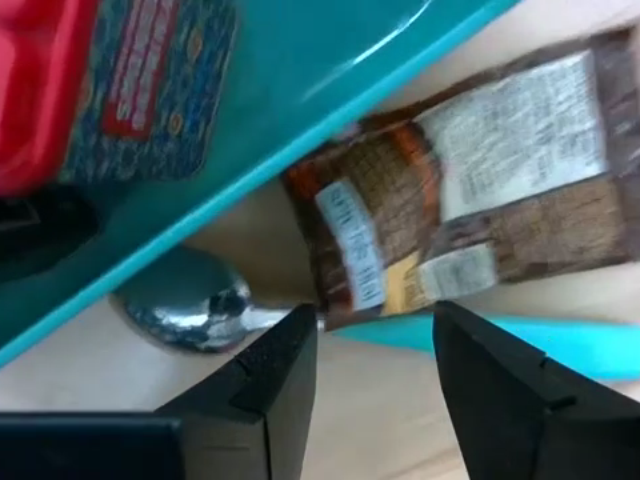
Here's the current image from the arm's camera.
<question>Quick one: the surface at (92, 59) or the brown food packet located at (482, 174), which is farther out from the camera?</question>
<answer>the brown food packet located at (482, 174)</answer>
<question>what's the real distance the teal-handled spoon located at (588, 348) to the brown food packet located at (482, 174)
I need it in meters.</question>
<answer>0.069 meters</answer>
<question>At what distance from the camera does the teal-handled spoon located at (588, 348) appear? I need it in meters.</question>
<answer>0.140 meters</answer>
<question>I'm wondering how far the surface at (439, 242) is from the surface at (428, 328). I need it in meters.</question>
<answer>0.030 meters</answer>
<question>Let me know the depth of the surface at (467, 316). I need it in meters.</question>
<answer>0.094 meters</answer>
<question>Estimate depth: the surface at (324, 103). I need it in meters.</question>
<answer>0.142 meters</answer>
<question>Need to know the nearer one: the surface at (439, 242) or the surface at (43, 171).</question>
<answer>the surface at (43, 171)</answer>
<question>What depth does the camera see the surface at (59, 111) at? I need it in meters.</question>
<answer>0.071 meters</answer>
